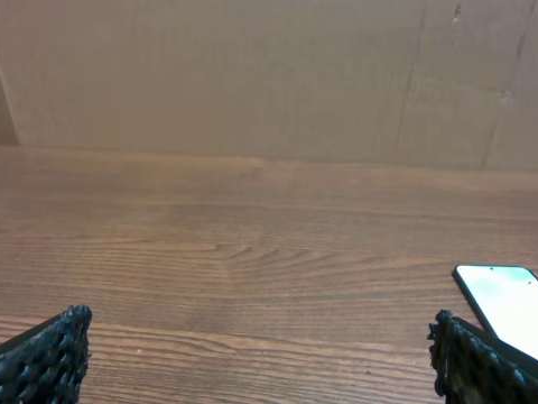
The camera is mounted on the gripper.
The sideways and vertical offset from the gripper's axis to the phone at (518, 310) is 223mm to the right and 151mm down.
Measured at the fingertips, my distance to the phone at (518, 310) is 320mm.
